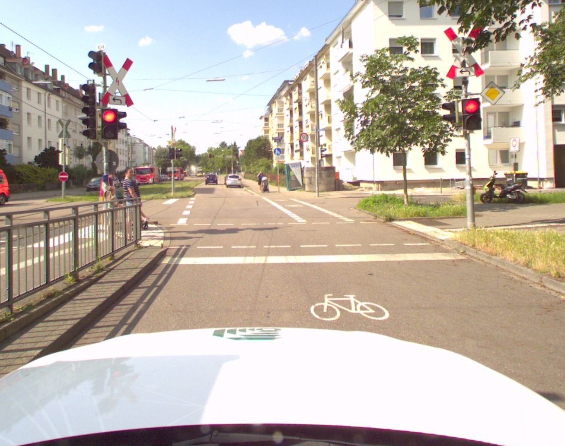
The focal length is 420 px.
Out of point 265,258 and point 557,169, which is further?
point 557,169

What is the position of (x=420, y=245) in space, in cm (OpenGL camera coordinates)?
(261, -39, -853)

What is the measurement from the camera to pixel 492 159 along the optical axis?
36021 mm

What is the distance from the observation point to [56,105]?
59.7 m

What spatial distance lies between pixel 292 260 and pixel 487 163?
30.0 m

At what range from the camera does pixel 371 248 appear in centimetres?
824

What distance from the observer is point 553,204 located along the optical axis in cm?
1667

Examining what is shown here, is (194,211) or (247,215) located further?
(194,211)

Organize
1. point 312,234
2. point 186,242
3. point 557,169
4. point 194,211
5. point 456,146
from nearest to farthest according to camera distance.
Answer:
point 186,242
point 312,234
point 194,211
point 456,146
point 557,169

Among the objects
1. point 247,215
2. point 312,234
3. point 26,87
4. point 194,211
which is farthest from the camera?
point 26,87

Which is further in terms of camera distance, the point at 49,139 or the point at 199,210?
the point at 49,139

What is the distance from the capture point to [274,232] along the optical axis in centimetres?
1058

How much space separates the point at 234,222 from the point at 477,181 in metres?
26.2

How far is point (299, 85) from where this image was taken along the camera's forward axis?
2381 inches

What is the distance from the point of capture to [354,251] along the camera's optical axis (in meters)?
7.99

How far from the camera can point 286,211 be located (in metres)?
16.1

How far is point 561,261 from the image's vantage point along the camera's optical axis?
6164 mm

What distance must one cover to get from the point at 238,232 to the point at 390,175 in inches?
923

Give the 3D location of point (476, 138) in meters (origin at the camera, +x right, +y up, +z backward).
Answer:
(14.27, 6.37, -32.44)

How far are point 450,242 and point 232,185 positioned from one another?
39.1 metres

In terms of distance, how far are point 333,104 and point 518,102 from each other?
53.0 feet

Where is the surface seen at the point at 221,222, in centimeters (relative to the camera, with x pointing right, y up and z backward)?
(-193, 3, -1279)

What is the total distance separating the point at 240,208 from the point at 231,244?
368 inches
